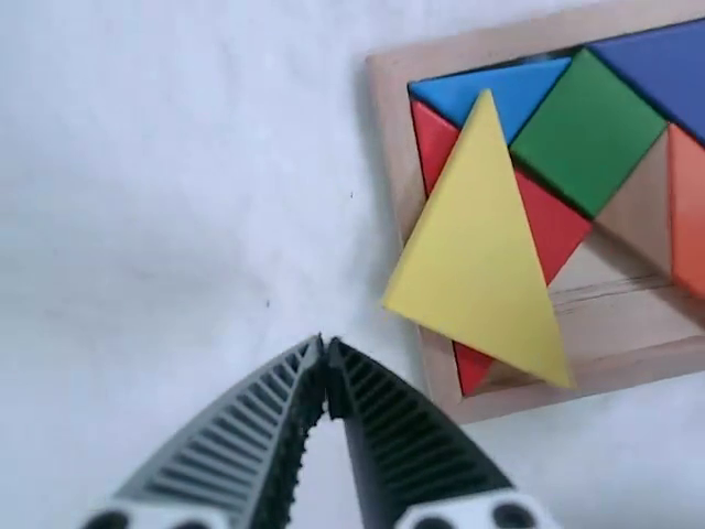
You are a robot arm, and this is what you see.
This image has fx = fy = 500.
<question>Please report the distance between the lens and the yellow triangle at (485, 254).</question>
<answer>About 14.2cm.</answer>
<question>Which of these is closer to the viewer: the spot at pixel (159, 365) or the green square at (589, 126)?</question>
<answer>The green square at (589, 126).</answer>
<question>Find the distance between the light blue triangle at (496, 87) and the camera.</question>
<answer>About 13.4cm.</answer>
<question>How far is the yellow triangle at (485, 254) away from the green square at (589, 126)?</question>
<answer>About 4.4cm.</answer>
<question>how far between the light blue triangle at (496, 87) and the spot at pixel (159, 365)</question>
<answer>About 13.0cm.</answer>
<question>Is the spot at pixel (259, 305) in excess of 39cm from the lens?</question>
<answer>Nope.</answer>
